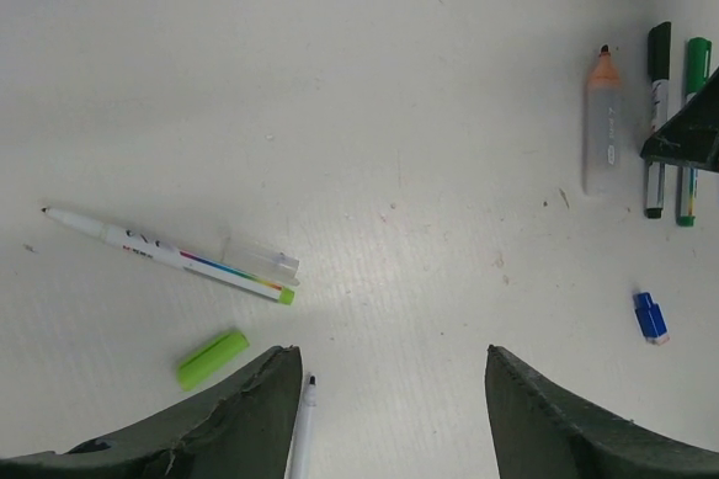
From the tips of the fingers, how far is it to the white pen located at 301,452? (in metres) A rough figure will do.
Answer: 0.16 m.
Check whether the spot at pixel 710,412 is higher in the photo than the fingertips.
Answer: No.
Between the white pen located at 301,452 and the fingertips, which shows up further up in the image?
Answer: The fingertips.
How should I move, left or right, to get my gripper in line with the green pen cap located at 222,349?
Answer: Left.
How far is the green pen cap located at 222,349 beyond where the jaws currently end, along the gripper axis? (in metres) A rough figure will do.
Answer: 0.06 m.
